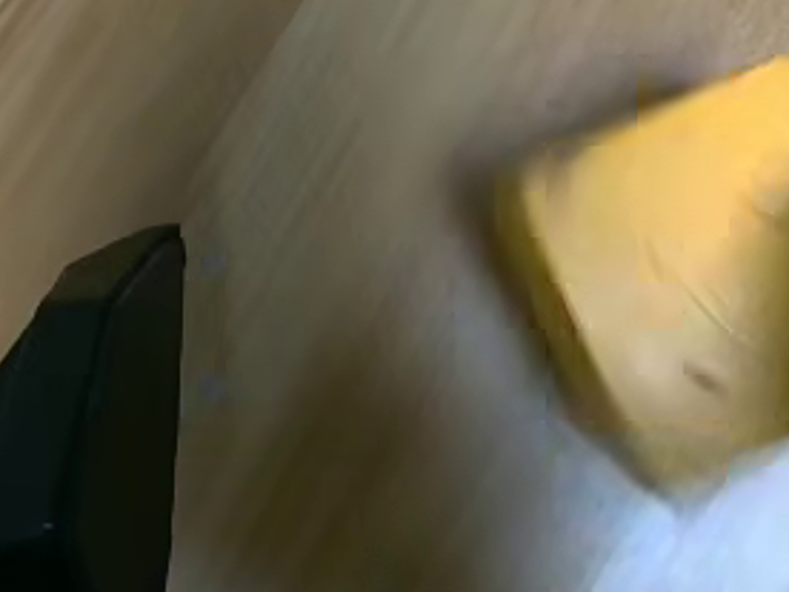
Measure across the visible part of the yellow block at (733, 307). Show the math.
Actual size: about 4.0 cm
Edges: (649, 110), (787, 433)
Size in the image = sqrt((787 - 649)^2 + (433 - 110)^2) = 351 px
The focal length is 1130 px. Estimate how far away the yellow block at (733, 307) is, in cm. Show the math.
Distance from the camera = focal length * actual size / size in the image = 1130 * 4.0 / 351 = 12.9 cm
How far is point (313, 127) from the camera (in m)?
0.173
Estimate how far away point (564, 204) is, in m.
0.131
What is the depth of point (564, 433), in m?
0.166
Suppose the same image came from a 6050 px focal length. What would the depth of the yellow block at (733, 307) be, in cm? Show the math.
Distance from the camera = focal length * actual size / size in the image = 6050 * 4.0 / 351 = 68.9 cm
